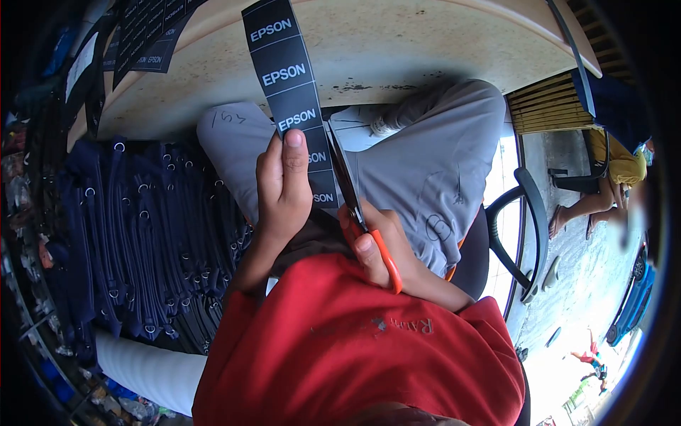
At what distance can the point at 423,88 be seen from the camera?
49.0cm

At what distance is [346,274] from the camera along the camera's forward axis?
29.9 cm

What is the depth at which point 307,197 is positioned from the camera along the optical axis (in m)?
0.20

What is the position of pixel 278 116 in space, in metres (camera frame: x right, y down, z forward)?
(-0.038, -0.076, 0.153)

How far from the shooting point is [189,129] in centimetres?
52.4

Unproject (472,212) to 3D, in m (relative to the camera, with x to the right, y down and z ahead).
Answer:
(0.255, -0.004, 0.323)

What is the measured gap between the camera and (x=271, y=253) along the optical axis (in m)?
0.24

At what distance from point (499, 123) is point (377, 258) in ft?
1.30

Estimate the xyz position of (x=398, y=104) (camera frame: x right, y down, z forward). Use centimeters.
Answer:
(22.5, -35.1, 60.4)

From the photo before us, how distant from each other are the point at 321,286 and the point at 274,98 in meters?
0.23

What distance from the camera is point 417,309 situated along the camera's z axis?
0.840 feet

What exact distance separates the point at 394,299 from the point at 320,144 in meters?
0.22

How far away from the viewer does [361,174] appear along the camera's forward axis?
0.37m

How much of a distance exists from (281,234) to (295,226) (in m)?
0.02

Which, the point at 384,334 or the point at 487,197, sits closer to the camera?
the point at 384,334

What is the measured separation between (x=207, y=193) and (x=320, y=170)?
0.51 metres

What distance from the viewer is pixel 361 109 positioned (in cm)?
82.3

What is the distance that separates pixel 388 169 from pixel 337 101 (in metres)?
0.40

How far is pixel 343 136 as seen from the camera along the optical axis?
2.759 feet
